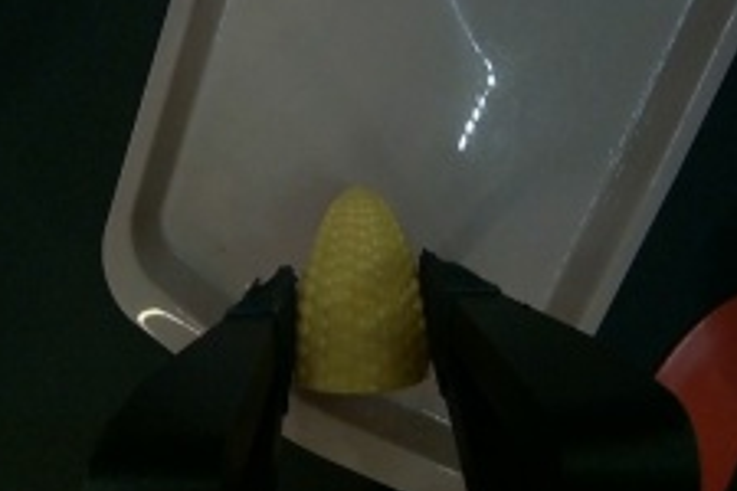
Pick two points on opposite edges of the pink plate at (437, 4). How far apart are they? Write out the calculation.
Real size ≈ 17.5 cm
Opposite edges: (149, 78), (722, 78)
Size in the image = 722 - 149 = 573 px
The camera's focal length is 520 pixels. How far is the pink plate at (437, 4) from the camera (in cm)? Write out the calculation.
Distance from the camera = focal length · real size / size in the image = 520 · 17.5 / 573 = 15.9 cm
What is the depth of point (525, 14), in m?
0.161
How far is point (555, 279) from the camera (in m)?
0.175
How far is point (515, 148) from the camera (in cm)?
16.8
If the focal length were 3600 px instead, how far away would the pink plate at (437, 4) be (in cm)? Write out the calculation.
Distance from the camera = focal length · real size / size in the image = 3600 · 17.5 / 573 = 109.9 cm
